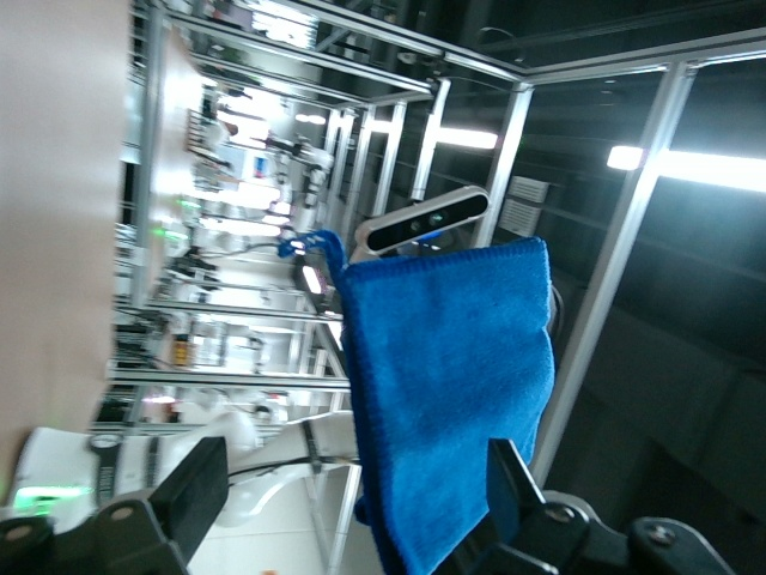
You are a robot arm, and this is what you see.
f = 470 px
What is the remaining forward travel for the fingers to reach the towel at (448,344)? A rough figure will do. Don't use digits.
three centimetres
With depth held fixed, what translation aligns the gripper with the towel? A rough figure will do. Don't use digits.
four centimetres to the right / four centimetres up
